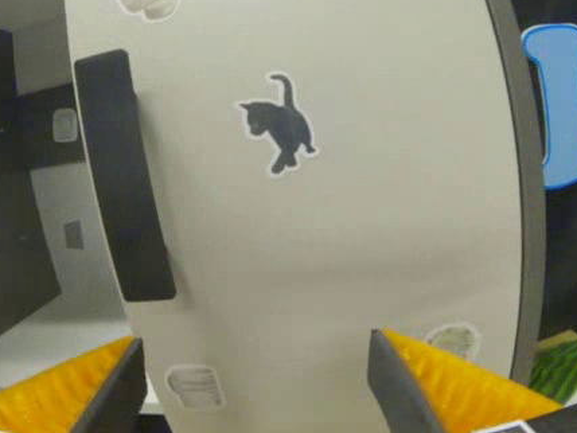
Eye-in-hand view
Distance of the surface at 164,358 from the lens? Give it in cm. -> 26.1 cm
Say the depth of the surface at 84,414. Give it in cm. -> 9.4 cm
At what distance from the camera does the surface at 573,346 appear? Give it in cm. -> 48.5 cm
Tell me the distance from the camera to the surface at 57,34. Give it in cm. -> 48.1 cm
How far off is the surface at 494,335 from whoever took this picture? Give it in cm. -> 25.2 cm
what depth is the surface at 529,163 at
Give it in cm. -> 22.3 cm
